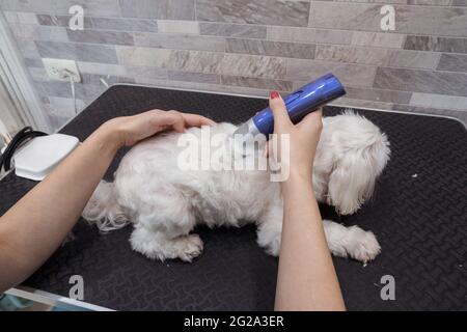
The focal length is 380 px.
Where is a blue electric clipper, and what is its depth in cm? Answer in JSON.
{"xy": [296, 105], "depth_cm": 54.5}
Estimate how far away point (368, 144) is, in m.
0.60
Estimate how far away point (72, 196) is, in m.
0.56
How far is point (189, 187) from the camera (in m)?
0.60
